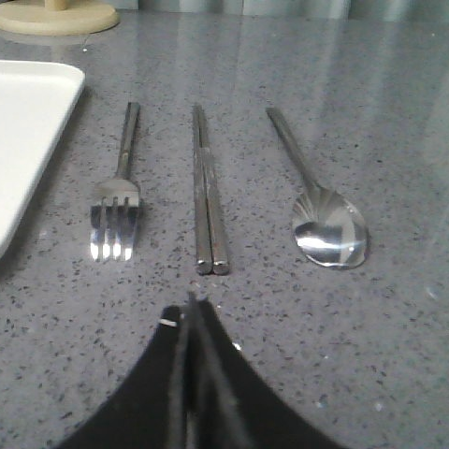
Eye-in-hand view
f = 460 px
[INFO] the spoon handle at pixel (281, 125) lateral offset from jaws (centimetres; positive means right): 6.6
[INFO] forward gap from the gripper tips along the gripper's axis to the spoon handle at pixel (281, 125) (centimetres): 23.2
